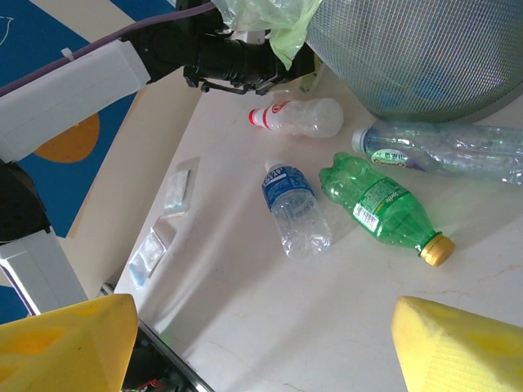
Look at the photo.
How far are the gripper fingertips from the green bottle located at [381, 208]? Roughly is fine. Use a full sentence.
The separation between the fingertips and the green bottle located at [381, 208] measures 10 inches.
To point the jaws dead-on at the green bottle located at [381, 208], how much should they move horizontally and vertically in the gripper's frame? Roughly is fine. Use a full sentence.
To center the green bottle located at [381, 208] on the tool axis, the gripper moves 5 inches right and 3 inches down.
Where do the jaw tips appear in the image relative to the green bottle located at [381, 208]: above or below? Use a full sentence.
In the image, the jaw tips are below the green bottle located at [381, 208].
